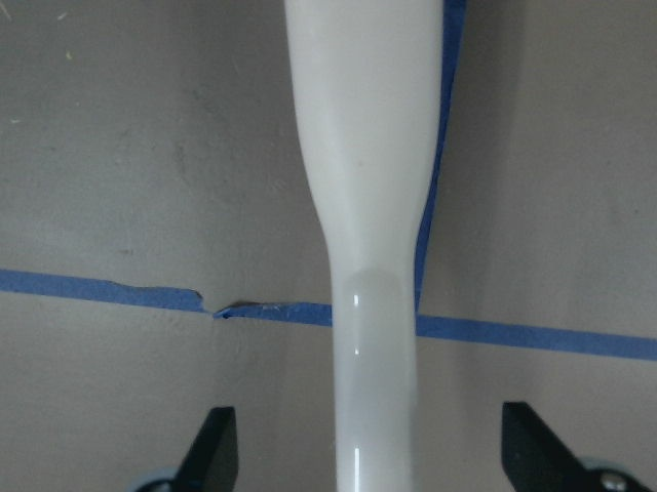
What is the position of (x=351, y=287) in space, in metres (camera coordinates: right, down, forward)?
(0.006, 0.011, 0.125)

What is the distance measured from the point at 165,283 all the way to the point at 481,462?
16.0cm

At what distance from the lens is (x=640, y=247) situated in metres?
0.180

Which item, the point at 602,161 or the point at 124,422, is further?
the point at 124,422

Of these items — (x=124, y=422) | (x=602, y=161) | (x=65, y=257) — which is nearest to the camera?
(x=602, y=161)

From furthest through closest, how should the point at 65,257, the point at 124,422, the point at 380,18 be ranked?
the point at 124,422, the point at 65,257, the point at 380,18

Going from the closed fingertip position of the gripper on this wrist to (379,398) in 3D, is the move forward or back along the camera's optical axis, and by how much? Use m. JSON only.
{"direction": "back", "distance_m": 0.034}

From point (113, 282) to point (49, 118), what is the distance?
68 millimetres

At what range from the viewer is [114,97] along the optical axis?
17.5 cm

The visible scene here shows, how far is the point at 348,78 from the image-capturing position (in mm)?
117

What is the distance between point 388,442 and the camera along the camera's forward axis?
127mm

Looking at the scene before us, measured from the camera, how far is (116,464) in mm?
228

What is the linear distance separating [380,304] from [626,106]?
0.117m

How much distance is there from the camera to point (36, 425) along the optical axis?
0.223 m

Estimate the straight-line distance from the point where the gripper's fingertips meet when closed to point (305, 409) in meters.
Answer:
0.058

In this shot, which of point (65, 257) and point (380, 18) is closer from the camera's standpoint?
point (380, 18)

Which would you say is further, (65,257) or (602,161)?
(65,257)

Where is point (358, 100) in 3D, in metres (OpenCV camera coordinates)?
(0.007, -0.037, 0.118)

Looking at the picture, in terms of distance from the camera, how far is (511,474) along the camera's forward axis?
0.460ft

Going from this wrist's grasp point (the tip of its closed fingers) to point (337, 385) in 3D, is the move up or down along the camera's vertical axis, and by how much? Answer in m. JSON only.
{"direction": "up", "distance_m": 0.020}

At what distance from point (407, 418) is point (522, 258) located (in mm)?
87

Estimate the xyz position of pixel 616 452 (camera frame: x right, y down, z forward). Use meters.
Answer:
(0.126, 0.091, 0.209)

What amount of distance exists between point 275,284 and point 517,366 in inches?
4.19

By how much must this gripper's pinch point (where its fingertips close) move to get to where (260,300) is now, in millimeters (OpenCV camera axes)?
(-41, -36, 36)

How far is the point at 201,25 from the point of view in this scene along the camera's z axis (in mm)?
165

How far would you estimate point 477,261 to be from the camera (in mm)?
186

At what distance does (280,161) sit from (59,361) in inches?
5.34
